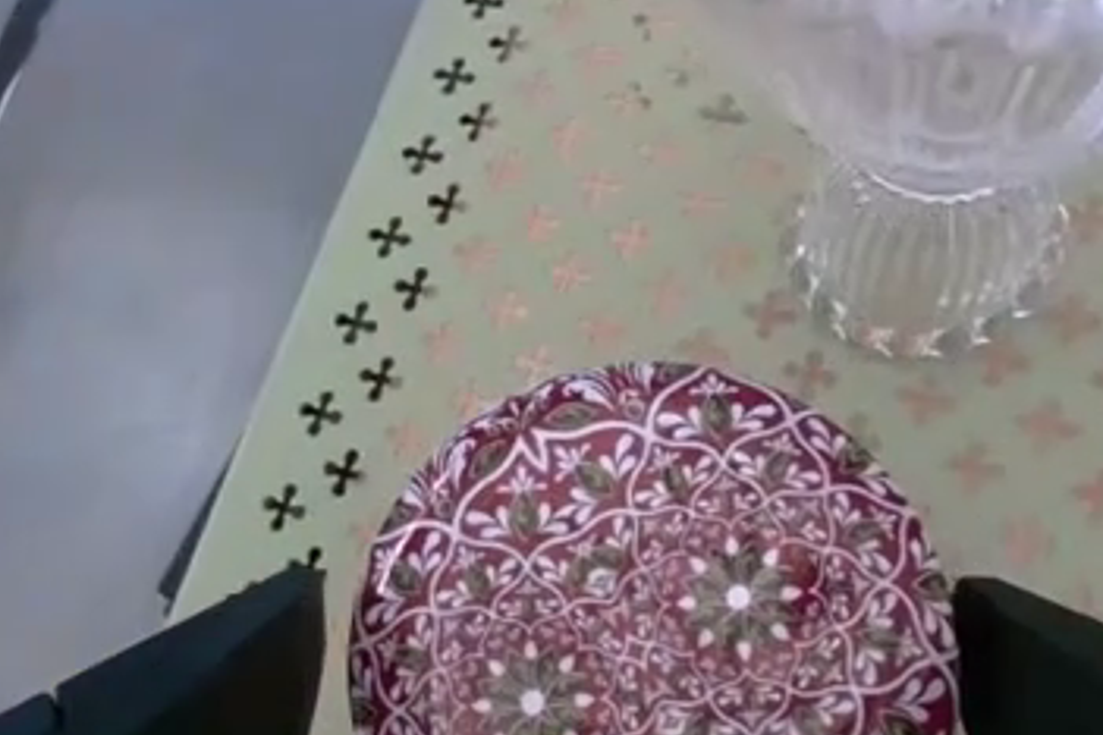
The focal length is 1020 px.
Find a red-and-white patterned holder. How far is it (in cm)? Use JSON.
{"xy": [648, 667], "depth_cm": 9.5}
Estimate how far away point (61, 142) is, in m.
1.461
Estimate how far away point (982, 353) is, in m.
0.138
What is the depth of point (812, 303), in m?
0.146
